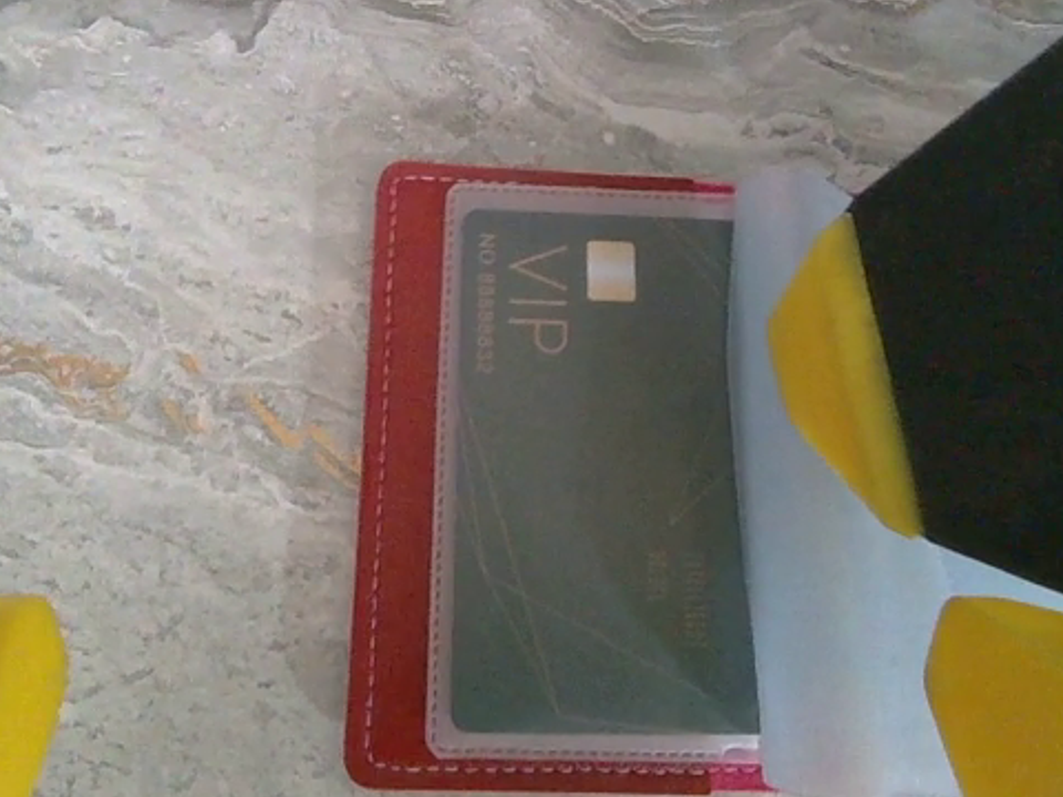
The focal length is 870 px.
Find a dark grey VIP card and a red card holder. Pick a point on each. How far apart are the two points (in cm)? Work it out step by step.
Dark grey VIP card: pixel (596, 607), depth ~ 14.5 cm
Red card holder: pixel (390, 756), depth ~ 14.0 cm
Gap in the image plane ~ 4.1 cm
Depth gap = 14.5 - 14.0 = 0.5 cm
Total distance = sqrt(gap in the image plane**2 + depth gap**2) = sqrt(4.1**2 + 0.5**2) = 4.1 cm
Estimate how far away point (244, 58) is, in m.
0.17
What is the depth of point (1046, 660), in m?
0.07
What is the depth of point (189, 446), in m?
0.15
